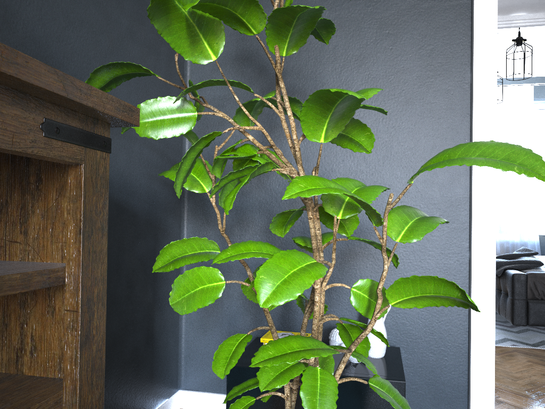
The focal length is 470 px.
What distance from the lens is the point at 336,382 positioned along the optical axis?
106 cm

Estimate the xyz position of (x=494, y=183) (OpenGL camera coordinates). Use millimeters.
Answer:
(974, 125, -2068)

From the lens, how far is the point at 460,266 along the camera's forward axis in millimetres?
2100

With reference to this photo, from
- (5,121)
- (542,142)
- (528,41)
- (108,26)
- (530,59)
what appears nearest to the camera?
(5,121)

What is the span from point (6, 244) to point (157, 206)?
3.73 ft

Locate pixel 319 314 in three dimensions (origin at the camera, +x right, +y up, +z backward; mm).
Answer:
(113, -246, -1132)

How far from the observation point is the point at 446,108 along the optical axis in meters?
2.12

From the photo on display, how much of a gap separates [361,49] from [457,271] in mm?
1111

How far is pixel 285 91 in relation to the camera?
1.18 m

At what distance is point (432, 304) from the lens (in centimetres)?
106

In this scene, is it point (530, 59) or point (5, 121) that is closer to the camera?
point (5, 121)

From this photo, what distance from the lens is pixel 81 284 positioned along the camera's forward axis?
2.89 ft

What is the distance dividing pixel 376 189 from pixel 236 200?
48.9 inches

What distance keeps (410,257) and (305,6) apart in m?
1.43

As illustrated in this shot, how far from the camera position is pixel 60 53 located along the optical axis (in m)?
1.46

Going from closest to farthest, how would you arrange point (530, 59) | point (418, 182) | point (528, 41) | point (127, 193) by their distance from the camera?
point (127, 193) → point (418, 182) → point (528, 41) → point (530, 59)

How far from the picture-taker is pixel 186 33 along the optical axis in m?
1.08

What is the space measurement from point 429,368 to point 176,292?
1.43 metres

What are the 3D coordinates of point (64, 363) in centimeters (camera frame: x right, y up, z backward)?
(-39, -28, -88)

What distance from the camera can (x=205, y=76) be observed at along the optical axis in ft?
7.81

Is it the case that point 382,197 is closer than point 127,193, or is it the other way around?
point 127,193

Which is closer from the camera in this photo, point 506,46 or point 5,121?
point 5,121

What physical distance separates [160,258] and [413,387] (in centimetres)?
137
